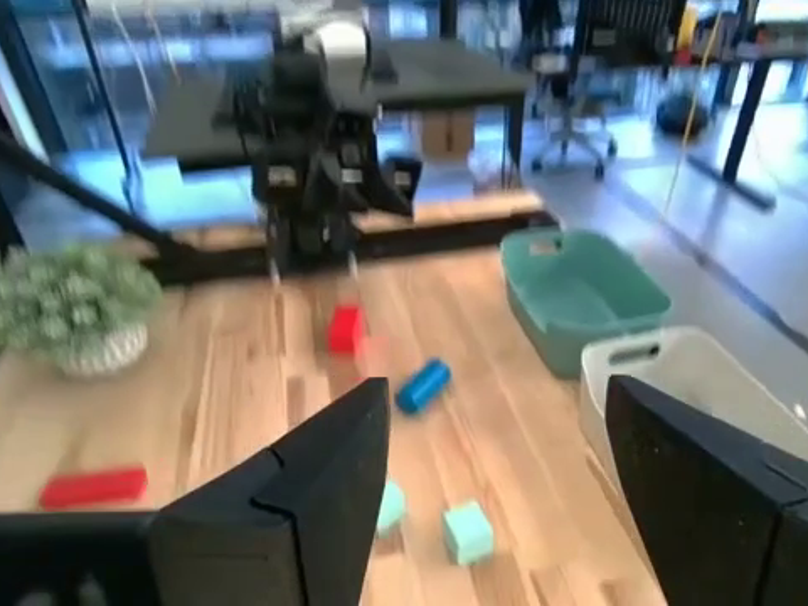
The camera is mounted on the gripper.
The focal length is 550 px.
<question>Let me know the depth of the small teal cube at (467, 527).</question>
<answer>41.8 cm</answer>
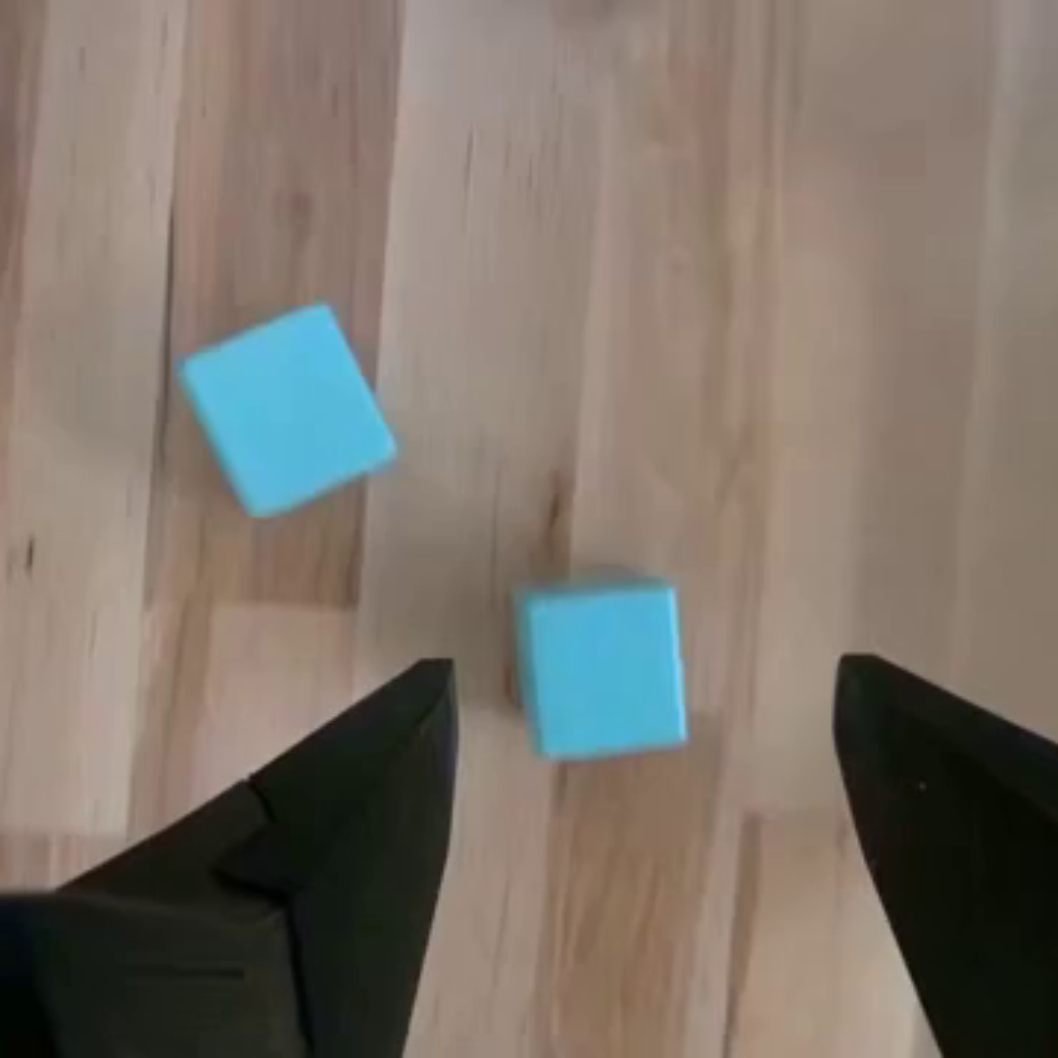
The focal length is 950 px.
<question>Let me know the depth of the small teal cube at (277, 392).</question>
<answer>16.8 cm</answer>
